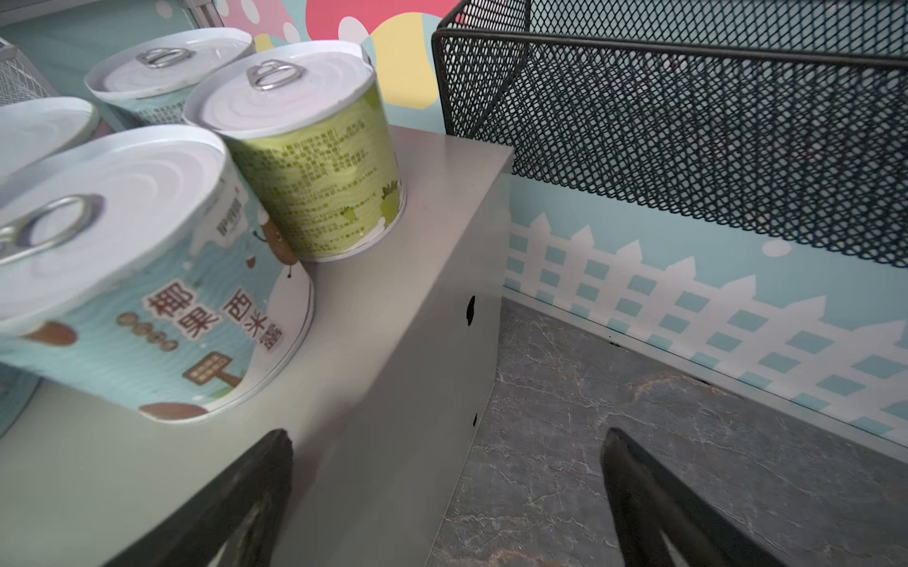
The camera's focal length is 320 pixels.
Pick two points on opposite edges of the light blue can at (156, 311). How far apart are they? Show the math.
Real span ≈ 9.0 cm
Endpoints: (156, 126), (156, 418)
Span in pixels = 418 − 126 = 292 px
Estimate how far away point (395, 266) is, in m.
0.146
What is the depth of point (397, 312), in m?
0.131
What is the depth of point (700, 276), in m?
0.389
